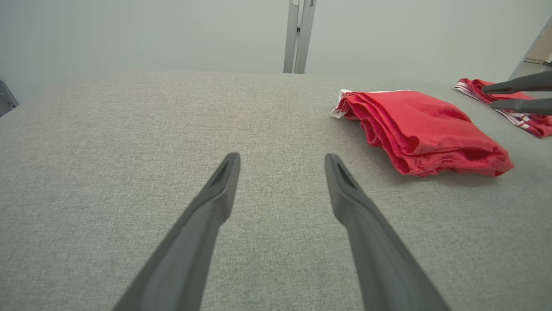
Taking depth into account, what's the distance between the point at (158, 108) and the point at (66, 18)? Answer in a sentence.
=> The actual distance between the point at (158, 108) and the point at (66, 18) is close to 644 mm.
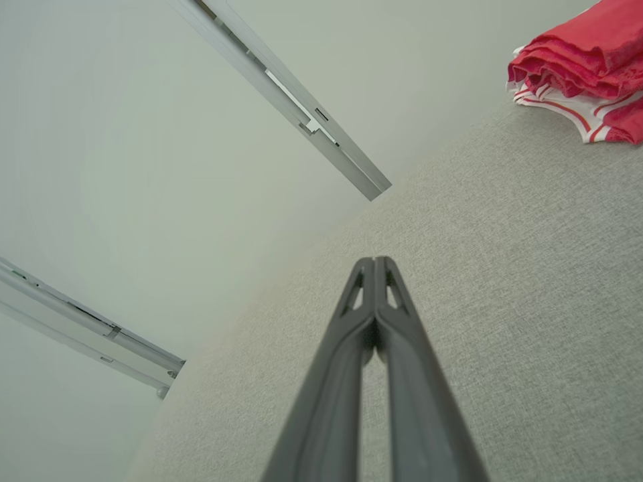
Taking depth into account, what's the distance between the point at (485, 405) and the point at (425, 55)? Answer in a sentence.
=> The actual distance between the point at (485, 405) and the point at (425, 55) is close to 674 mm.
